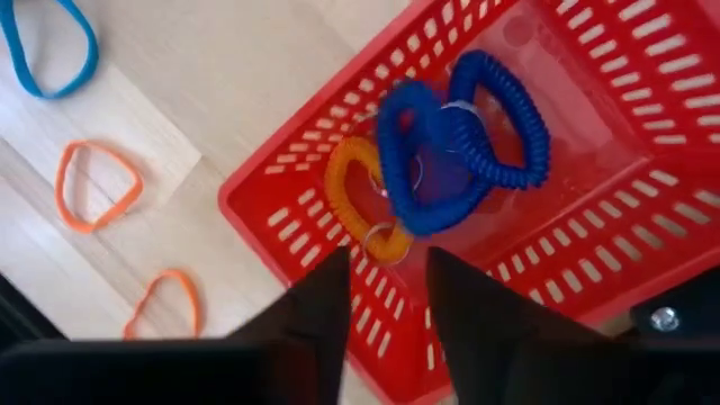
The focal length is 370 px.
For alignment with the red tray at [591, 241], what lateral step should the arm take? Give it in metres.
0.080m to the right.
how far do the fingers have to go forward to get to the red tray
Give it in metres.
About 0.031m.
